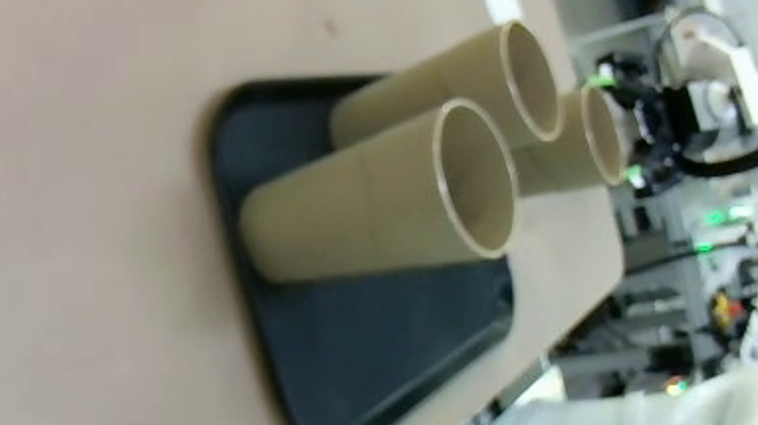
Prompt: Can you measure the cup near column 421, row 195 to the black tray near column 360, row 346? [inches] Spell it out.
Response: Eight inches.

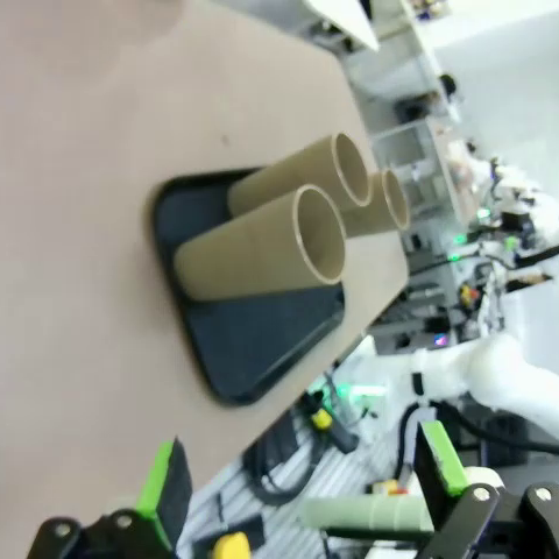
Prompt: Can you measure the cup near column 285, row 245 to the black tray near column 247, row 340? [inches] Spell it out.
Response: Eight inches.

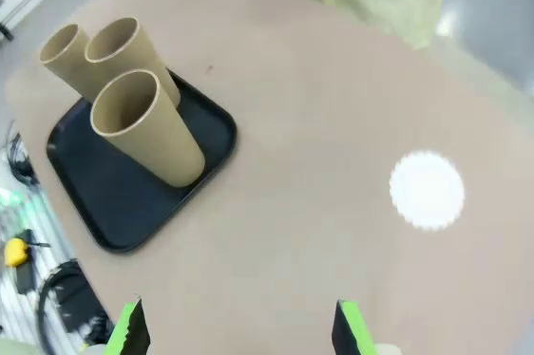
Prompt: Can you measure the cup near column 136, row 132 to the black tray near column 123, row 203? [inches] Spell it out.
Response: Seven inches.

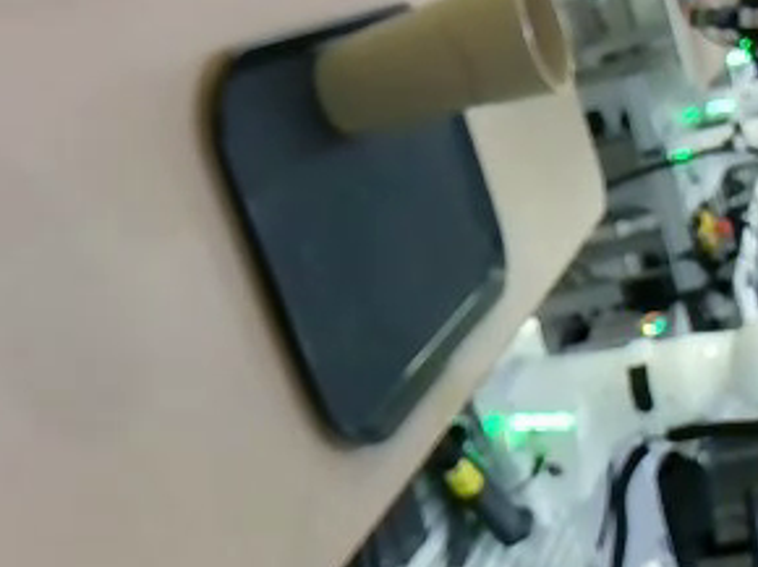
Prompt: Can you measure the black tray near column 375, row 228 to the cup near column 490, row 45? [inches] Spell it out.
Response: Six inches.

